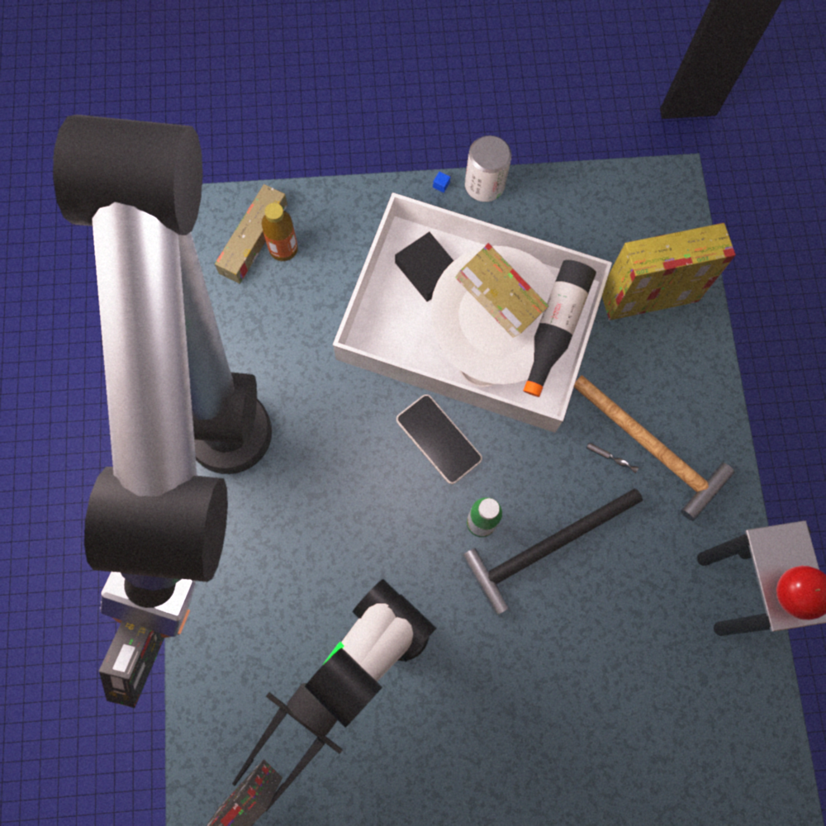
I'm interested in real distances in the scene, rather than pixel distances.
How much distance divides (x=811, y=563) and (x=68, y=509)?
5.839 feet

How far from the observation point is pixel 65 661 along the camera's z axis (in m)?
2.25

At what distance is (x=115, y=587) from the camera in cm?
106.8

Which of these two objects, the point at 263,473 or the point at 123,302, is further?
the point at 263,473

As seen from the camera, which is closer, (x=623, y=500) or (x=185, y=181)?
(x=185, y=181)

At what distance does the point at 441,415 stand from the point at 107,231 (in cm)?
77.4

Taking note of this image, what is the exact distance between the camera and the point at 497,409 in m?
1.57

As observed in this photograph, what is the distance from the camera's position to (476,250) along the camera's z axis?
158.1 centimetres

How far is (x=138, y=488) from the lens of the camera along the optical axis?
930 millimetres

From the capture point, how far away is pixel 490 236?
164.4 cm

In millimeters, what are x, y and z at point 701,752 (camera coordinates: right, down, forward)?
(451, 532, 1449)

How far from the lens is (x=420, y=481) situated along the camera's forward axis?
5.120ft

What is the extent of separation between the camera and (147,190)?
35.61 inches

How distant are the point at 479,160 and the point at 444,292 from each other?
0.24 metres

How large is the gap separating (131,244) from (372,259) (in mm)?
740

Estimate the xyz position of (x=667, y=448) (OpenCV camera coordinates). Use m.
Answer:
(0.430, 0.059, 1.564)

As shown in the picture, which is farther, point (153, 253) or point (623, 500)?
point (623, 500)
